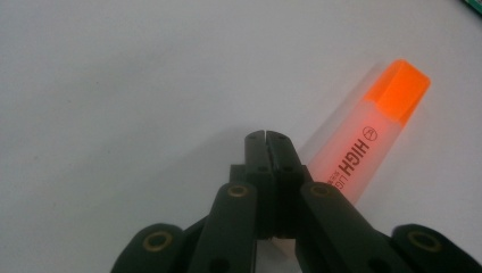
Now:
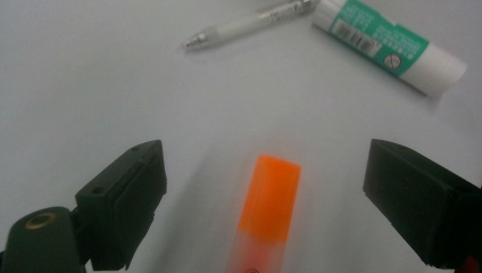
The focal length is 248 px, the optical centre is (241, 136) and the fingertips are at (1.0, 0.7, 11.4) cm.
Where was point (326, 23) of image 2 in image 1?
out of view
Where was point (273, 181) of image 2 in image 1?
[406, 80]
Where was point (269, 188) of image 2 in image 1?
[403, 83]
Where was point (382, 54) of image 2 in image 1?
out of view
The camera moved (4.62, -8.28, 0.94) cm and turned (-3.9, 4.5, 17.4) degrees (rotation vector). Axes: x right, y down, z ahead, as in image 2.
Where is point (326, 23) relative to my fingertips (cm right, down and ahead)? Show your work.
In image 1: out of view, so can't triangulate
Estimated depth ~ 16.6 cm
Right of the camera ~ 5.8 cm
Down from the camera ~ -7.7 cm
Offset = (right, down, depth) - fingertips = (5.8, -7.7, 16.6) - (1.0, 0.7, 11.4) = (4.8, -8.4, 5.2) cm
Is that point where the fingertips would close? no
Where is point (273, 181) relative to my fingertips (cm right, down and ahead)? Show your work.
In image 1: (406, 80)
Lens distortion: small
With the camera's turn undone = (406, 80) rotated by (3.9, -4.5, -17.4) degrees = (357, 22)
Shift in y = 22 - 181 = -159 px
Pixels from centre = 22 - 136 = -114 px
Depth = (focal length * move down - pixels from centre * move ahead) / shift = (248 * (-8.28) - (-114) * 0.94) / (-159) = (-2053.44 - (-107.16)) / (-159) = -1946.28 / (-159) = 12.2 cm
Right of the camera = (x - centre x) * depth / focal length = (273 - 241) * 12.2 / 248 = 1.6 cm
Down from the camera = (y - centre y) * depth / focal length = (181 - 136) * 12.2 / 248 = 2.2 cm
Offset = (right, down, depth) - fingertips = (1.6, 2.2, 12.2) - (1.0, 0.7, 11.4) = (0.6, 1.5, 0.8) cm
Is that point where the fingertips would close? maybe
